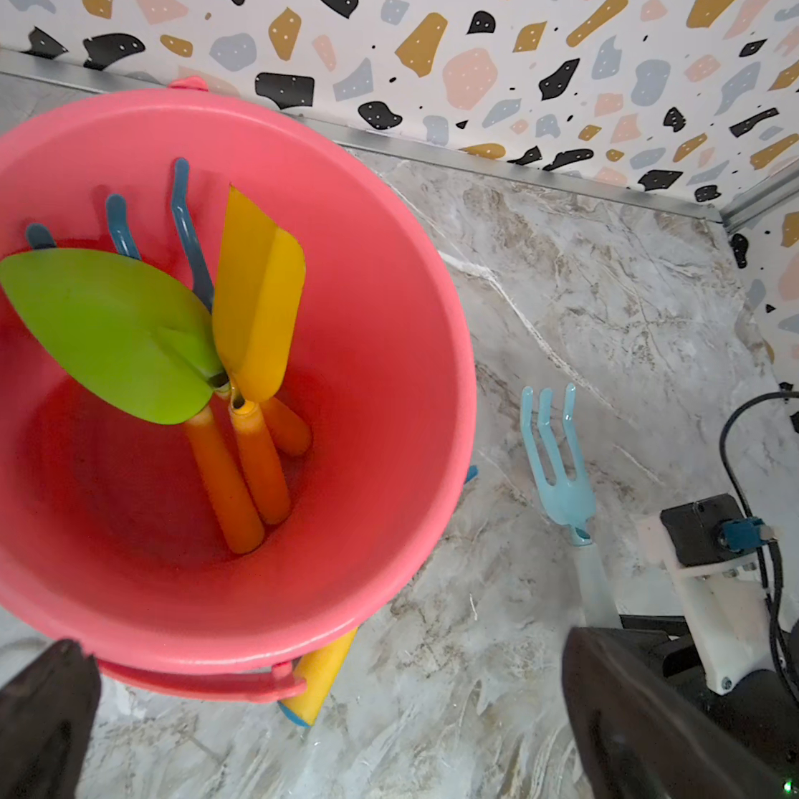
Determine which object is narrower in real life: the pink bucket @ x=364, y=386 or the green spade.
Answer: The green spade
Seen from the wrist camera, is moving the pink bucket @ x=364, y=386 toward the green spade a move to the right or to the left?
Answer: Left
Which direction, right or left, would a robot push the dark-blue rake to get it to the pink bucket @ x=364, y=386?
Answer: Right
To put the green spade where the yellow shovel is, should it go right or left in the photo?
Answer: Right
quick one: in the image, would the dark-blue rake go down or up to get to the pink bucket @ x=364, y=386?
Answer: Down
